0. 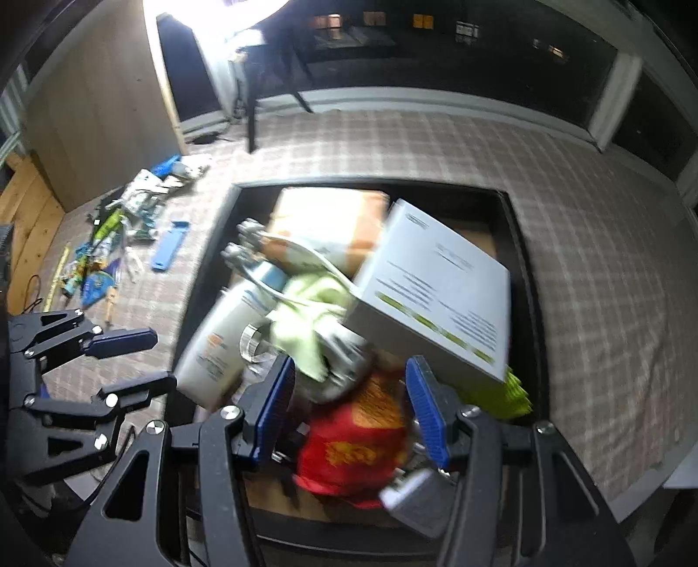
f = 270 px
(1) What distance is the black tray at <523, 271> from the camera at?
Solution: 21.0 cm
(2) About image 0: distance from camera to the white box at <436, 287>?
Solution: 17.5 cm
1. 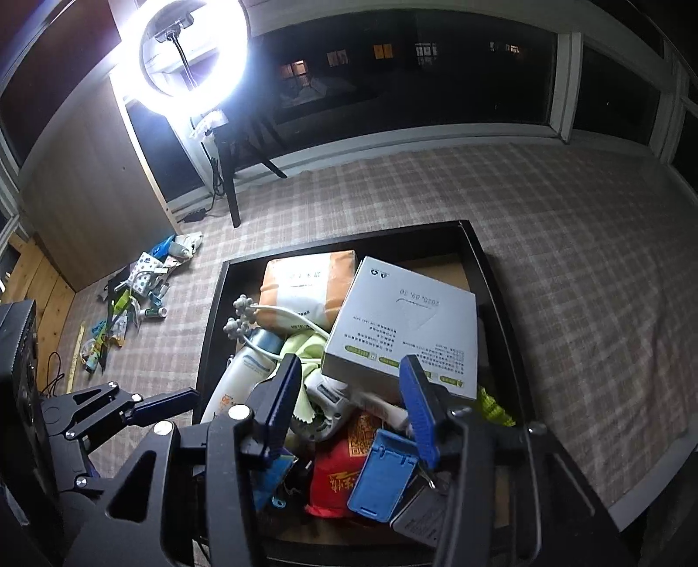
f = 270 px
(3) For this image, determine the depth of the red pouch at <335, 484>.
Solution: 17.1 cm
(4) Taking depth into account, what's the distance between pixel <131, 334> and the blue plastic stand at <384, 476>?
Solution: 47.7 cm
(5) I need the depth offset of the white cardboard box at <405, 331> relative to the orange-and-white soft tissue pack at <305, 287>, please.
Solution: -7.2 cm
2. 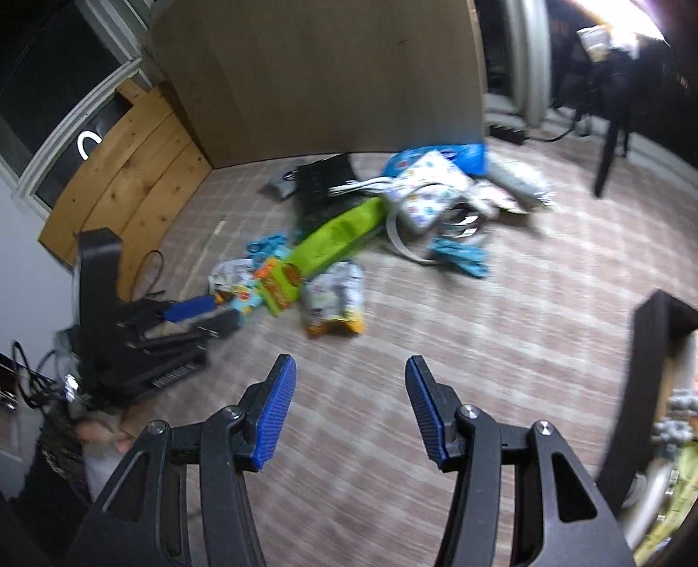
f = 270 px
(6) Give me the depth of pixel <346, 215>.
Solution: 26.1 cm
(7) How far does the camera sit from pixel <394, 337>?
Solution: 21.6 cm
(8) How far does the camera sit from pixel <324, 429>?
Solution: 19.8 cm
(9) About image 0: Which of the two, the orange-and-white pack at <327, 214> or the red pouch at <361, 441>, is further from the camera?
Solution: The orange-and-white pack
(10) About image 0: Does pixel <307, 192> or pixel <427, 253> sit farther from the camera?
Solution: Pixel <307, 192>
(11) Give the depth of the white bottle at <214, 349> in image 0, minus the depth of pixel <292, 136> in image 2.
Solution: -18.1 cm
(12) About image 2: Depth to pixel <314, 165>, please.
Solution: 34.3 cm
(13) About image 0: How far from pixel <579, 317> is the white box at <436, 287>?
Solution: 22.7 cm
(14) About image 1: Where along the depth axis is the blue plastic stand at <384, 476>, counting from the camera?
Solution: 16.2 cm
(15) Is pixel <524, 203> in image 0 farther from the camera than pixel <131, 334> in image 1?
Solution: No
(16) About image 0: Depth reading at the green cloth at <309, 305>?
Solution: 20.8 cm
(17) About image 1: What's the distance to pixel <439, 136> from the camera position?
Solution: 50.2 cm
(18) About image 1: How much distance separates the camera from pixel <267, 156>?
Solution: 52.6 cm
